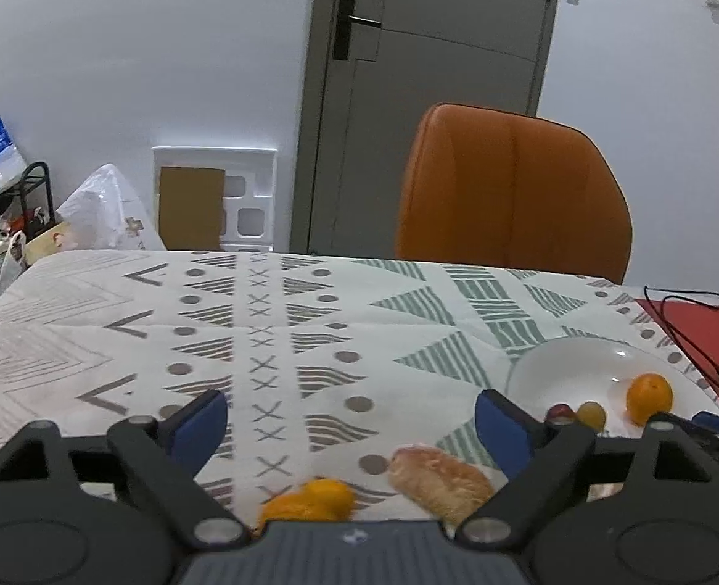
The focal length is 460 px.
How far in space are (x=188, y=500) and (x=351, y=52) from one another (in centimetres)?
161.7

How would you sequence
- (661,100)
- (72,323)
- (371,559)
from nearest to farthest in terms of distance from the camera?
(371,559)
(72,323)
(661,100)

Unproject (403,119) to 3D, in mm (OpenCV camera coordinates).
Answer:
(161, -626, 1576)

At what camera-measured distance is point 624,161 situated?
1138mm

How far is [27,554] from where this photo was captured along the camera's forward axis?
0.044 m

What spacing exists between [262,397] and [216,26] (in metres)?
1.476

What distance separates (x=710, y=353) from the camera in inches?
17.14

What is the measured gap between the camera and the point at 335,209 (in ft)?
5.635

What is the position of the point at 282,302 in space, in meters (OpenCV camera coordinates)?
(-0.069, 0.009, 0.408)

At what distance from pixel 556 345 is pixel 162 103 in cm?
155.8

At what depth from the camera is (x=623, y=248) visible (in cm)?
74.5

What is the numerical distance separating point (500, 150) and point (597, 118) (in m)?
0.799

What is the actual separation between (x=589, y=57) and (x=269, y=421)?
1530 mm

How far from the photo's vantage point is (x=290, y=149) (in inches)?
62.46

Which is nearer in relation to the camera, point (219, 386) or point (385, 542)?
point (385, 542)

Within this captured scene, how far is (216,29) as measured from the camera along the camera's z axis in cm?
132.6

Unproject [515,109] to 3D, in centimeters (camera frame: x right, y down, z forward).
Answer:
(60.4, -70.2, 159.7)

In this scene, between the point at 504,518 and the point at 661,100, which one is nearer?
the point at 504,518

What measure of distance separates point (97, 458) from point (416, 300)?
1.222ft

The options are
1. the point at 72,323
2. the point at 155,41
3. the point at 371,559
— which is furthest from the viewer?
the point at 155,41

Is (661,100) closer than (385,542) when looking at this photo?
No

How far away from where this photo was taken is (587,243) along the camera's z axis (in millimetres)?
767

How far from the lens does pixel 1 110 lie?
1292mm
